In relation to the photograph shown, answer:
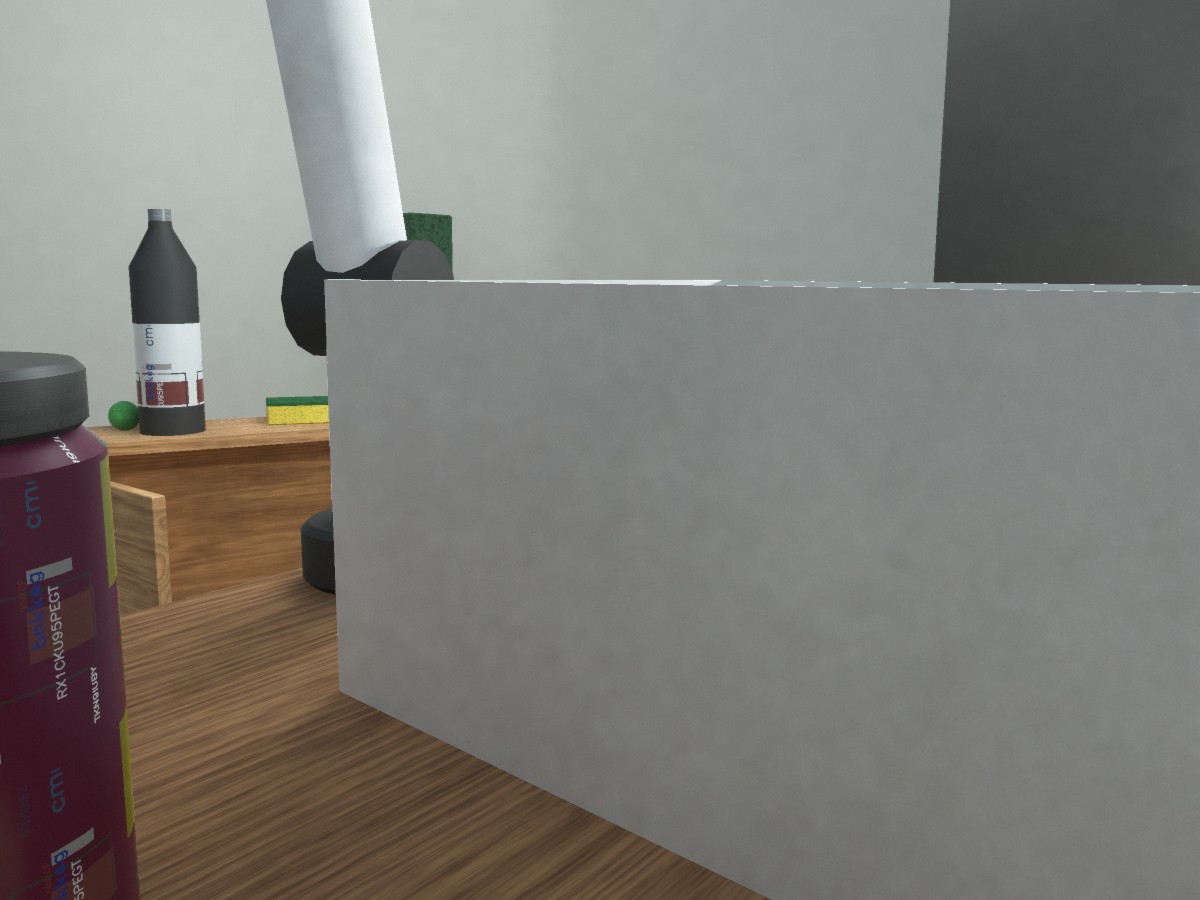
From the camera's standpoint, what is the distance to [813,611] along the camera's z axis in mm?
271

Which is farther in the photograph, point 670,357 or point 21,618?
point 670,357

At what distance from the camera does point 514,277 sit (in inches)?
120.56

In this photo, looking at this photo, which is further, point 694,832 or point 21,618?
point 694,832

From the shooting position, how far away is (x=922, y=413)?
244 millimetres

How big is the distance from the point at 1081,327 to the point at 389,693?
292 mm

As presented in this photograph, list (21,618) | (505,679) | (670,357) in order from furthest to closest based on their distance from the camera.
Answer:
(505,679), (670,357), (21,618)

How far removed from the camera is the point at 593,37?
307.3cm

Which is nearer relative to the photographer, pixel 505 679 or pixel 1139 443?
pixel 1139 443

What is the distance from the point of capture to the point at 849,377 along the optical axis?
256 mm

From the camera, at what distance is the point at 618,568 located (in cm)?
31.7

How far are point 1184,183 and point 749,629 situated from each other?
1.22 m

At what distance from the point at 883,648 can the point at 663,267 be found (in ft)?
10.24

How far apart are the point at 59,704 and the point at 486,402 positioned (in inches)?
6.64

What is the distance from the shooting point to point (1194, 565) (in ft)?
0.68

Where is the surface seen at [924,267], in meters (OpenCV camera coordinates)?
(1.210, -0.680, 3.875)

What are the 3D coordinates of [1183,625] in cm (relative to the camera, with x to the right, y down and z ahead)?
(11.9, 3.6, 21.1)

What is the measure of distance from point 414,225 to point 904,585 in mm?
2499

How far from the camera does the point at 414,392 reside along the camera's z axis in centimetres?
37.6

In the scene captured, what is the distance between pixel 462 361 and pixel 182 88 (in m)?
2.55

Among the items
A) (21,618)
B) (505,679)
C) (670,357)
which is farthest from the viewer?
(505,679)

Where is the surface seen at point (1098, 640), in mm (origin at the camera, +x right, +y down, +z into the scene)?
(107, 41, 223)

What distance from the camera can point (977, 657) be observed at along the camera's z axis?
24.2 cm
